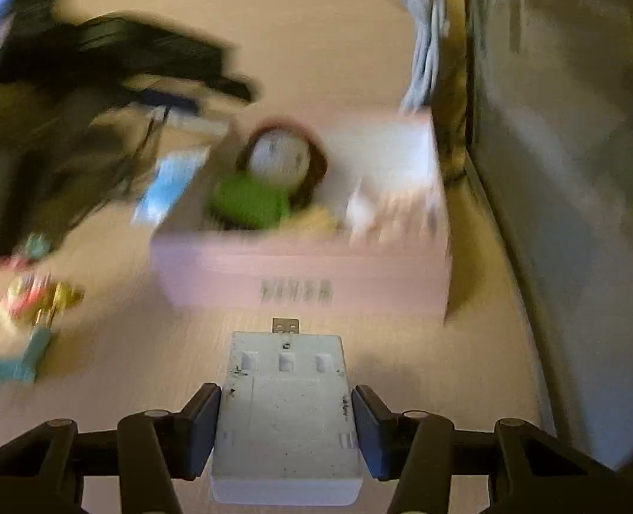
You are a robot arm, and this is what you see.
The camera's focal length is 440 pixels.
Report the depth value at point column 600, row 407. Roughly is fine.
about 16 cm
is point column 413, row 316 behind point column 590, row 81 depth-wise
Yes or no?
yes
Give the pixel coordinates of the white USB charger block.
column 287, row 410
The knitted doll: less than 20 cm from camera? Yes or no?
no
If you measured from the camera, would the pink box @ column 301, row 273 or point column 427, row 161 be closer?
the pink box @ column 301, row 273
